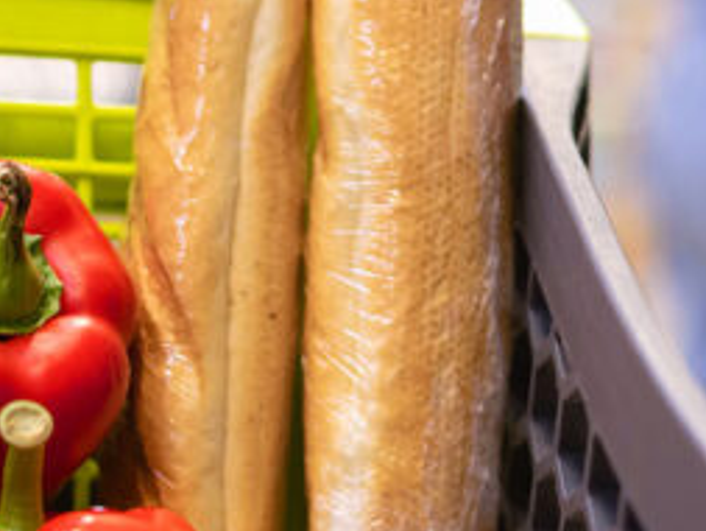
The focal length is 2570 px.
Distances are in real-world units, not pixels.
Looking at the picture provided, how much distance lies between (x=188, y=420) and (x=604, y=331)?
0.25 meters

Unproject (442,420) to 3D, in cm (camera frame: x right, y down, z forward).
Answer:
(4, 6, 105)

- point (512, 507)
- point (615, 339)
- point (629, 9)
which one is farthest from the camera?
point (629, 9)

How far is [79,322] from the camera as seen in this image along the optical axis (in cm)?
107

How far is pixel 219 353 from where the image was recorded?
110 centimetres

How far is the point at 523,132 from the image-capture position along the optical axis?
1.10m

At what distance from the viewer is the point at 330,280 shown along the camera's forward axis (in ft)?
3.57

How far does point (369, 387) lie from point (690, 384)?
27 centimetres

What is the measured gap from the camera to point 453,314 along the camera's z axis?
106 centimetres

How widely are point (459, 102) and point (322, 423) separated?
15cm

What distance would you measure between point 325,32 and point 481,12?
68 mm

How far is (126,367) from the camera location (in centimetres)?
109

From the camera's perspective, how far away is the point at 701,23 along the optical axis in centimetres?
220

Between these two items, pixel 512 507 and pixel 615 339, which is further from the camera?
pixel 512 507

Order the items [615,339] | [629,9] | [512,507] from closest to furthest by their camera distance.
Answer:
[615,339]
[512,507]
[629,9]

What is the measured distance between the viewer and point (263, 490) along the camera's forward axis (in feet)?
3.61

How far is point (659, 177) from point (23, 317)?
1274 mm

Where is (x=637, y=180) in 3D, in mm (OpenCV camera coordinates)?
(671, -201, 6059)

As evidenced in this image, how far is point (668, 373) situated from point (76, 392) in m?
0.32

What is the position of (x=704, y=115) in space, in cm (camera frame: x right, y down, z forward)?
(30, -13, 216)

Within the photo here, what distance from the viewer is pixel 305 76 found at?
116 cm

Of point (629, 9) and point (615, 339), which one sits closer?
point (615, 339)
